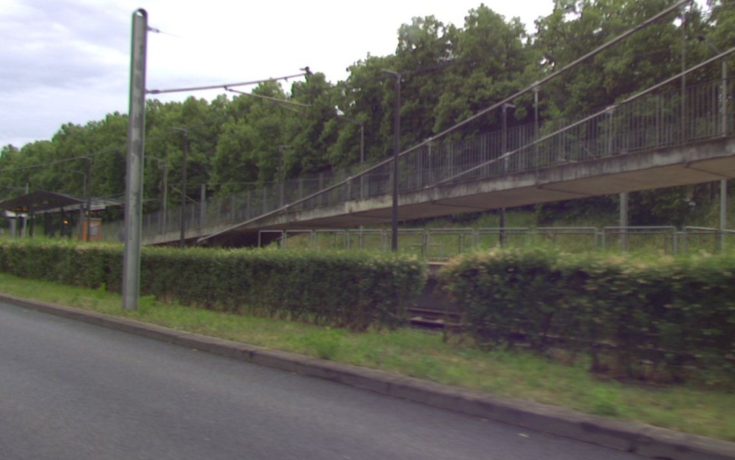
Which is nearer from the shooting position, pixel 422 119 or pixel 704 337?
pixel 704 337

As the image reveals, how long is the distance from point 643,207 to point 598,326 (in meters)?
31.7

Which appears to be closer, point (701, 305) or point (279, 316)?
point (701, 305)

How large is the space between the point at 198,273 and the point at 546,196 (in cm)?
880

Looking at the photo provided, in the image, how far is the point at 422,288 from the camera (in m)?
9.52

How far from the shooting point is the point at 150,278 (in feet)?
53.7

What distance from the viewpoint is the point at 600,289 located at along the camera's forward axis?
263 inches

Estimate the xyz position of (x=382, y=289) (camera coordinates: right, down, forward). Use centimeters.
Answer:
(24, 84, 957)

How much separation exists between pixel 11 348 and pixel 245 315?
368 centimetres

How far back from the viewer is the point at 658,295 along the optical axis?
20.4 feet

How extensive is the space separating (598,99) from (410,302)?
113 ft

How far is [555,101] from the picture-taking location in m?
44.5

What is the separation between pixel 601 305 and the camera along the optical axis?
6736 millimetres

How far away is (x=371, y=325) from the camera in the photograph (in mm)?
10008

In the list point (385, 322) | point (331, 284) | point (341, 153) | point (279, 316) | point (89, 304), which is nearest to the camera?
point (385, 322)

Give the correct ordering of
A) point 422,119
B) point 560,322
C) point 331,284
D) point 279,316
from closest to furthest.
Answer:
point 560,322 < point 331,284 < point 279,316 < point 422,119

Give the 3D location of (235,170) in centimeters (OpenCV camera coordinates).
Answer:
(-1441, -645, 7491)

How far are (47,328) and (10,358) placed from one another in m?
3.65

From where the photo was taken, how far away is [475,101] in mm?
45820

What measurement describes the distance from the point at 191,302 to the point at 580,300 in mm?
9354

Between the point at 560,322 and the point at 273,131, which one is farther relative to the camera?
the point at 273,131

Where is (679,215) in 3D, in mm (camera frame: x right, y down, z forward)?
(18329, -828, 36327)

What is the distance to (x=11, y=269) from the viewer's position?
25.8m
